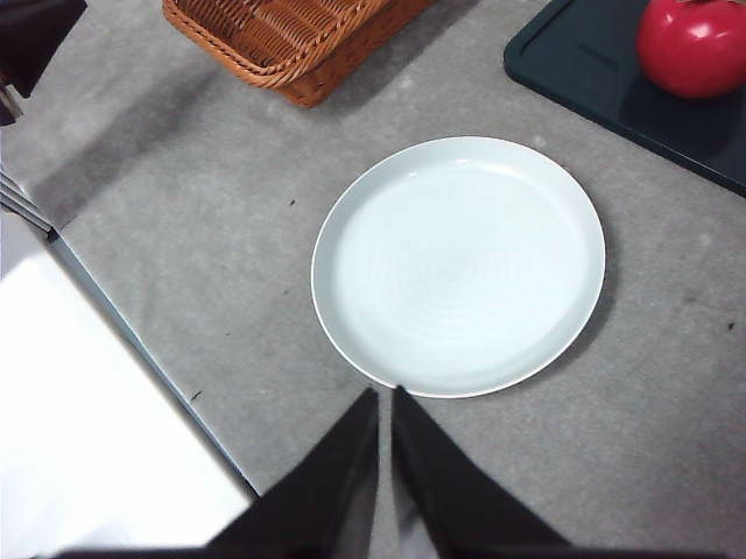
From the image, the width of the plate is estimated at 0.18 m.
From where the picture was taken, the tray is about 0.39 m away.
